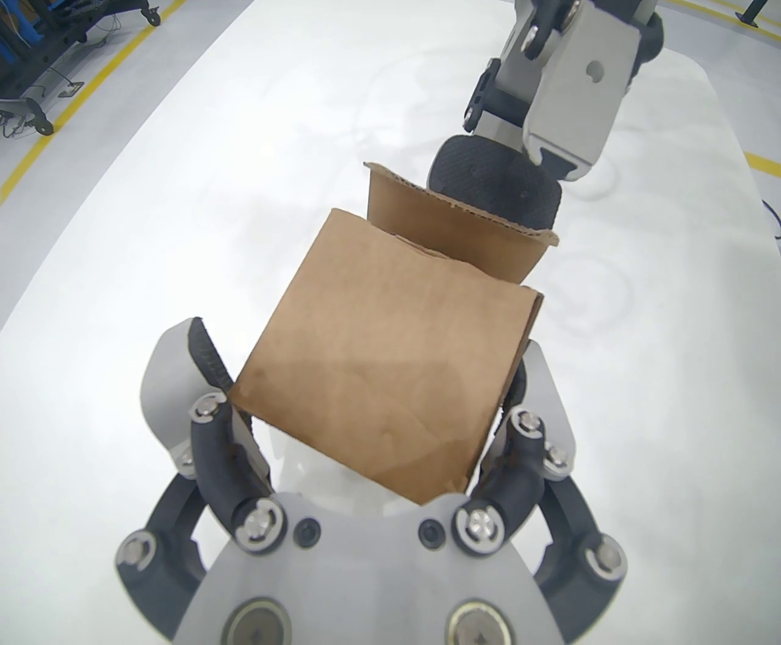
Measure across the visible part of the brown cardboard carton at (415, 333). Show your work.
True span ≈ 8.6 cm
Opposite edges: (296, 273), (509, 380)
Span in pixels = √((509 - 296)² + (380 - 273)²) = 238 px
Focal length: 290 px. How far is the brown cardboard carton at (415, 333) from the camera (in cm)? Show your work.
Depth = focal length × true span / span in pixels = 290 × 8.6 / 238 = 10.5 cm
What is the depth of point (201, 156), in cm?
24.4
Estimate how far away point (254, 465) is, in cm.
7.7
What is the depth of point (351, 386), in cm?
9.7
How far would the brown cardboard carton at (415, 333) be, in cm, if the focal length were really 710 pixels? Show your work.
Depth = focal length × true span / span in pixels = 710 × 8.6 / 238 = 25.7 cm
